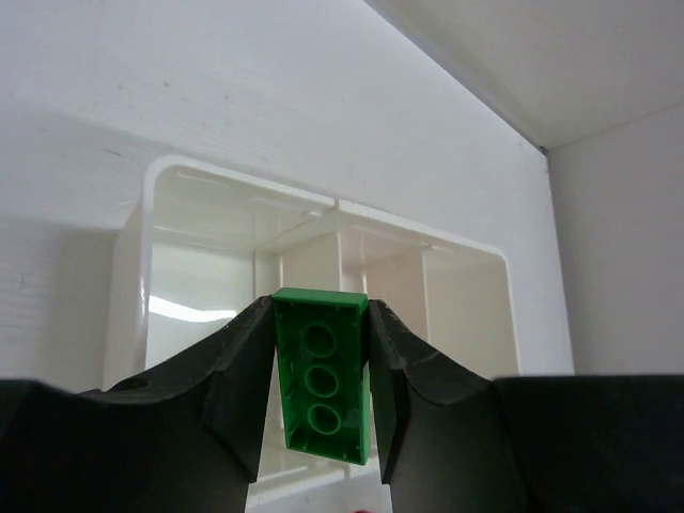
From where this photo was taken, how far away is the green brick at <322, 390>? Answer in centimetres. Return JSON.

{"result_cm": 14.5}

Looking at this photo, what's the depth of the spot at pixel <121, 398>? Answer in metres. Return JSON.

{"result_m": 0.062}

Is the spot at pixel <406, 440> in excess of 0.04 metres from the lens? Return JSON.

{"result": true}

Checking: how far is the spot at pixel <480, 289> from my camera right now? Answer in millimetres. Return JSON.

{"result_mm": 368}

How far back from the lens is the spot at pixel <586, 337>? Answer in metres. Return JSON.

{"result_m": 0.703}

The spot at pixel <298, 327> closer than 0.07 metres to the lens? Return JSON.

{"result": false}

